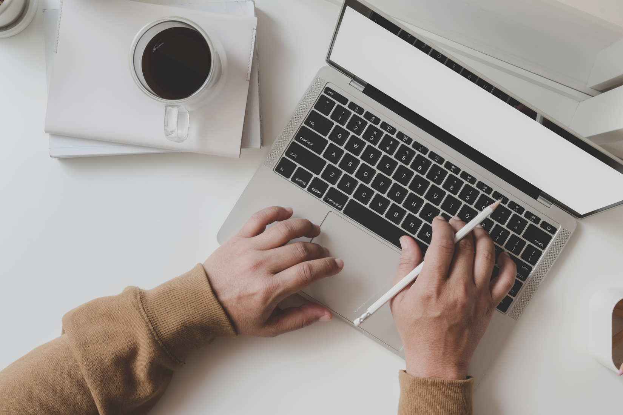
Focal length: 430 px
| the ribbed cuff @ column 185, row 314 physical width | 3 inches. |
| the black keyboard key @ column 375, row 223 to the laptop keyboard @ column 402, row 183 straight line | 2 inches. |
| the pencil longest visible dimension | 7 inches. |
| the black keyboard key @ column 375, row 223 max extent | 4 inches. |
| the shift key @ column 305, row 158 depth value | 17 inches. |
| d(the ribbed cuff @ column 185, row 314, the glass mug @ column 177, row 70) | 9 inches. |
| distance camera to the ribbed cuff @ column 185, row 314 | 16 inches. |
